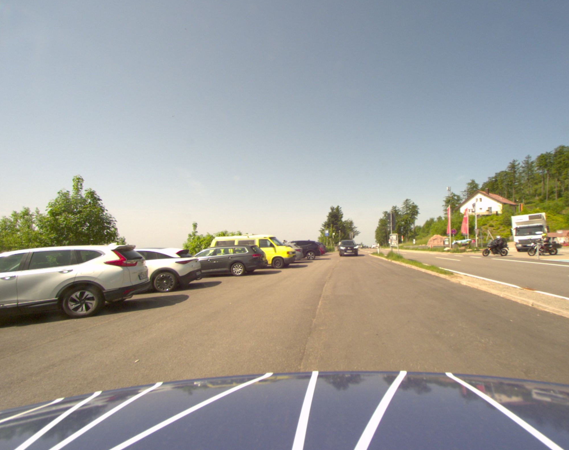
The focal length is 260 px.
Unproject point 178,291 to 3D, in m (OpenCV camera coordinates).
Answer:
(-3.76, 2.44, 9.99)

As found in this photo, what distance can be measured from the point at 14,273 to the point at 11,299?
1.88 metres

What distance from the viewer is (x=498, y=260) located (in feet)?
55.3

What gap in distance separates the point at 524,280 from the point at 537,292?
101 inches

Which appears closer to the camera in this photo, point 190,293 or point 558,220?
point 190,293

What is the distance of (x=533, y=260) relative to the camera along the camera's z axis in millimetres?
16254

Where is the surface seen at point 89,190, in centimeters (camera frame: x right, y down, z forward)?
(-962, -166, 1464)

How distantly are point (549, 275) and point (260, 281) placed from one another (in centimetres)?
1194

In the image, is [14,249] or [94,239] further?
[94,239]

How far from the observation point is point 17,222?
1342cm

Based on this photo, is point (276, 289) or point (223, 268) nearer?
point (276, 289)

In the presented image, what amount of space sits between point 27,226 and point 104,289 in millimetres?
10471

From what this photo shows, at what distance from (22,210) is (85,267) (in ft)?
31.7

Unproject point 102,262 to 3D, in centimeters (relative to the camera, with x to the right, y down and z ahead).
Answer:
(-416, 90, 663)

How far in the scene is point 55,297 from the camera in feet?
20.4

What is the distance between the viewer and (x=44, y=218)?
44.7 ft

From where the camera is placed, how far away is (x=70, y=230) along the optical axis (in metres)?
12.8

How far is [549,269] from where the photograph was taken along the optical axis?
11289 millimetres

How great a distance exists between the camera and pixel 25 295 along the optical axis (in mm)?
6164

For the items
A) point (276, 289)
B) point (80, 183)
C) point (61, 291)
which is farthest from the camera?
point (80, 183)

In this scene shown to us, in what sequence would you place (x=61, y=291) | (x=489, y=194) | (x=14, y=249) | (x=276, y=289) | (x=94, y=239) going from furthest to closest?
(x=489, y=194) > (x=94, y=239) > (x=14, y=249) > (x=276, y=289) > (x=61, y=291)

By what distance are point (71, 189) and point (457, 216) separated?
2369 inches

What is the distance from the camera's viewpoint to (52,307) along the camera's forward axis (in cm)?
615
